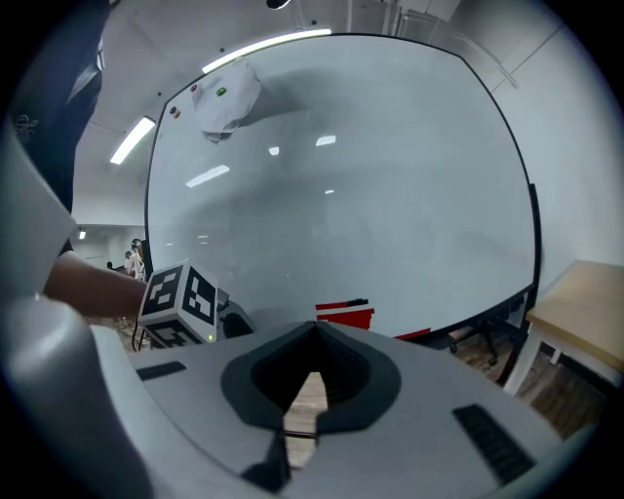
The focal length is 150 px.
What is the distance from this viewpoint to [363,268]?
0.240 m

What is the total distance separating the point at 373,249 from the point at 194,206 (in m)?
0.387

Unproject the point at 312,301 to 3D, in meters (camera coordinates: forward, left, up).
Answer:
(0.255, 0.004, -0.092)

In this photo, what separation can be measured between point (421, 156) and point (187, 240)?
0.526 m

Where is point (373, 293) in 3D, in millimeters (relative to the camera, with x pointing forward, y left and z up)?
(240, -103, -76)

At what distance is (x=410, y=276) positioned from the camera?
0.230 metres

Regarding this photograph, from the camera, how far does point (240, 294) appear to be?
0.894 ft

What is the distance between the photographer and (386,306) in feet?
0.784

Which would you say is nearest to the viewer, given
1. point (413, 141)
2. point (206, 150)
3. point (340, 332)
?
point (340, 332)

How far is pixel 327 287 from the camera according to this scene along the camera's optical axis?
0.250 m

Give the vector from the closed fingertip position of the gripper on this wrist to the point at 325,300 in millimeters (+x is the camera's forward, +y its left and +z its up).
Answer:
(145, -26, -37)

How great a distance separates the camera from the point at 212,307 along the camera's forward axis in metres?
0.141

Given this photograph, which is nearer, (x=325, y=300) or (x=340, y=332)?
(x=340, y=332)

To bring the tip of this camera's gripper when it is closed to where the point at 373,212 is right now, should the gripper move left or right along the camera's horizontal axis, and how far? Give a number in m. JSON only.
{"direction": "right", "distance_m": 0.106}

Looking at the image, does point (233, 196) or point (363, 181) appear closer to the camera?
point (363, 181)

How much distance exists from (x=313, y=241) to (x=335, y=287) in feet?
0.293

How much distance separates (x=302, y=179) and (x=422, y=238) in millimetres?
234

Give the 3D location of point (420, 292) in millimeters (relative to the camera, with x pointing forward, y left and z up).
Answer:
(230, -194, -78)

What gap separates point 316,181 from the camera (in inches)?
9.43

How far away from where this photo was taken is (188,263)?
0.424 ft

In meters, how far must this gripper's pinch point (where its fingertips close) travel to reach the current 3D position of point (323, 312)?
0.160

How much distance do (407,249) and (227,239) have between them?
0.334 meters

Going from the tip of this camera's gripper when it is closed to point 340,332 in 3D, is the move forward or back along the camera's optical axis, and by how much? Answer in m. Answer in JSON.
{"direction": "back", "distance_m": 0.021}

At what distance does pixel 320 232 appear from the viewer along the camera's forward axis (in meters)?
0.245

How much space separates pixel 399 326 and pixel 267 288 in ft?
0.853

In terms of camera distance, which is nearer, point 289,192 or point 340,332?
point 340,332

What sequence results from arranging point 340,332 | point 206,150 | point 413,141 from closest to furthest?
1. point 340,332
2. point 413,141
3. point 206,150
